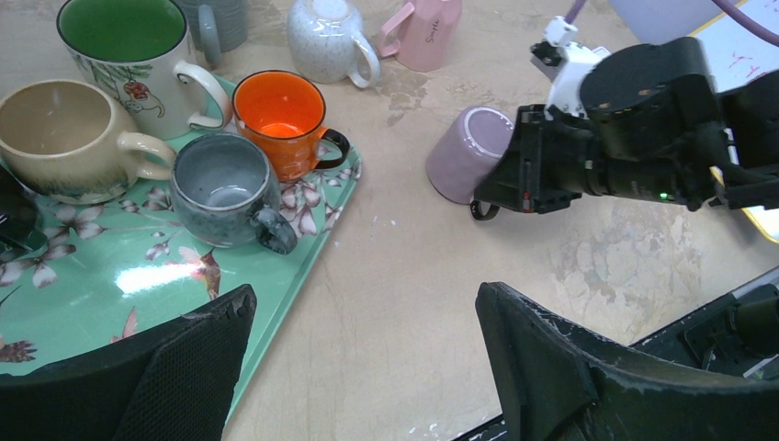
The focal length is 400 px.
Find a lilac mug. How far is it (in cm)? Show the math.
Position in the image: (463, 151)
Edge pixels: (439, 193), (496, 110)
Apparent size = sqrt((496 - 439)**2 + (193 - 110)**2) = 101 px
True size ~ 11.5 cm
Depth = focal length * true size / apparent size = 400 * 11.5 / 101 = 45.5 cm
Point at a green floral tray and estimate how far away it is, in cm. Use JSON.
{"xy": [111, 276], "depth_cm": 36.2}
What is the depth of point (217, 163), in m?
0.381
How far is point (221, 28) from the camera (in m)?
0.476
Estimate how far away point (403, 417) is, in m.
0.375
